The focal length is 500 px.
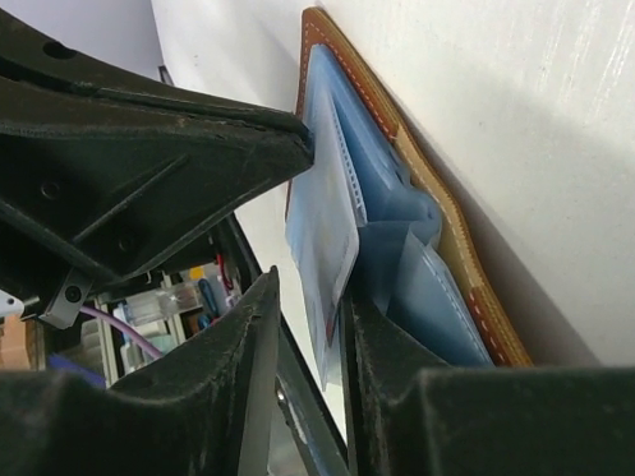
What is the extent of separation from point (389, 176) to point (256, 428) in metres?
0.06

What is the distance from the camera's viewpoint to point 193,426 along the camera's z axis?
63mm

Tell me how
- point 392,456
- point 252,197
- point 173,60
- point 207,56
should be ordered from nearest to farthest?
point 392,456, point 252,197, point 207,56, point 173,60

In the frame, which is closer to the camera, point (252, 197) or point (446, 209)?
point (446, 209)

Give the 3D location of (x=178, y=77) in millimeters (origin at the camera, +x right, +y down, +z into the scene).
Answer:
(-145, -167, 517)

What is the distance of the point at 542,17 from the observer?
0.07m

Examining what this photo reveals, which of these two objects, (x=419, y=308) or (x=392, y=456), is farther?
(x=419, y=308)

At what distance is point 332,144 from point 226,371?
0.07 metres

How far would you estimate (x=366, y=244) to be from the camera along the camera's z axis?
0.12 meters

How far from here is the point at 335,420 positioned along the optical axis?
0.28 m

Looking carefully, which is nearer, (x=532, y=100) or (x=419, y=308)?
(x=532, y=100)

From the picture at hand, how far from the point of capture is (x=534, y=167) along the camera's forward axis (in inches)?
3.21

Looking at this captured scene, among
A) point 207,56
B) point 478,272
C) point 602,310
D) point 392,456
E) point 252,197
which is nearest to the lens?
point 392,456

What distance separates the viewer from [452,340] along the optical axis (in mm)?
104

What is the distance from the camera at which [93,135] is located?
0.445 feet

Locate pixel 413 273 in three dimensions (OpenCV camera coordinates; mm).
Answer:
(22, 8, 117)

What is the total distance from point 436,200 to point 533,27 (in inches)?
1.71

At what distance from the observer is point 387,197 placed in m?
0.12

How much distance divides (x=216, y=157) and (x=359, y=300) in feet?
0.20

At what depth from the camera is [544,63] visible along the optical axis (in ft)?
0.24

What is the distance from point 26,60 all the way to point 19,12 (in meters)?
0.54

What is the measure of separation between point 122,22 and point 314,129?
22.81 inches

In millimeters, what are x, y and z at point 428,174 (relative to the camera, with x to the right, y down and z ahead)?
(25, -14, 110)
